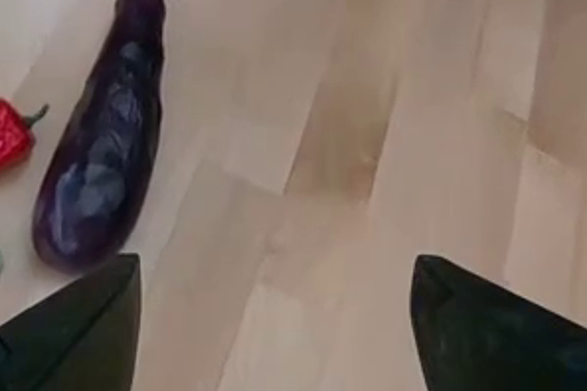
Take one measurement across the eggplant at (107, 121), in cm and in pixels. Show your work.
Physical size ≈ 4.1 cm
Opposite edges: (73, 107), (159, 143)
Apparent size = √((159 - 73)² + (143 - 107)²) = 93 px
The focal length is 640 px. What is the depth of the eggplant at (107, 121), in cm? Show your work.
Distance from the camera = focal length · physical size / apparent size = 640 · 4.1 / 93 = 28.2 cm
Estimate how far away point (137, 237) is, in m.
0.301
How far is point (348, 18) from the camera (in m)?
0.386
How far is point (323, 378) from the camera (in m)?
0.309
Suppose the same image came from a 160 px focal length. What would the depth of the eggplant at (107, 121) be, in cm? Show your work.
Distance from the camera = focal length · physical size / apparent size = 160 · 4.1 / 93 = 7.1 cm
